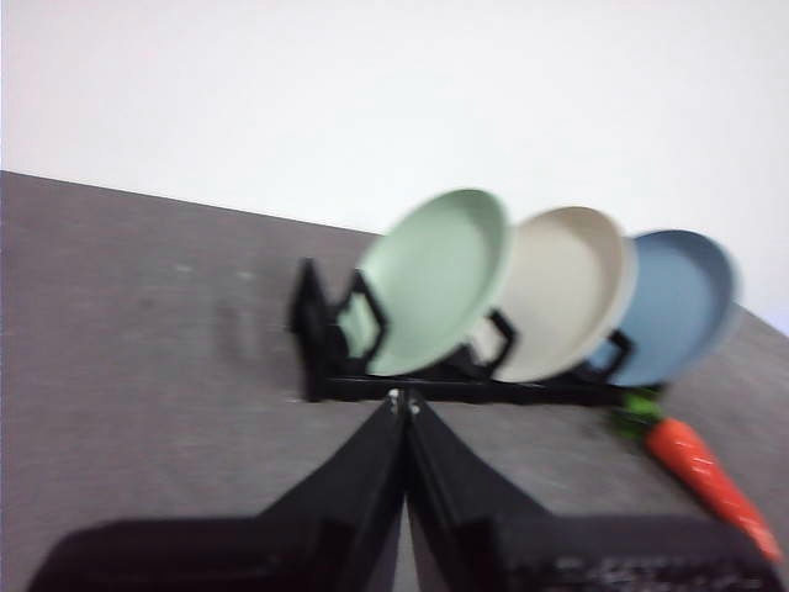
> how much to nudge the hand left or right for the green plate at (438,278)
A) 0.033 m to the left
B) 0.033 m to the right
B) 0.033 m to the right
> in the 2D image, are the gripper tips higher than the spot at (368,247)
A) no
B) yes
A) no
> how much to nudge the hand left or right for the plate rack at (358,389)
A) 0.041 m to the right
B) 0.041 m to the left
B) 0.041 m to the left
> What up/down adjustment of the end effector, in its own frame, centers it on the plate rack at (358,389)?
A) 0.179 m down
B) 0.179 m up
A) 0.179 m down
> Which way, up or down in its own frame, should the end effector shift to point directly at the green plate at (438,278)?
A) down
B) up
A) down
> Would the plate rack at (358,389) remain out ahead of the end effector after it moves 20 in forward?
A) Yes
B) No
B) No
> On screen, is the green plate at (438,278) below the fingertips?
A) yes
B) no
B) no
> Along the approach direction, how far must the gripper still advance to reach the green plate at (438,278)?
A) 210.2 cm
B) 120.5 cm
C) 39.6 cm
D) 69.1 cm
C) 39.6 cm
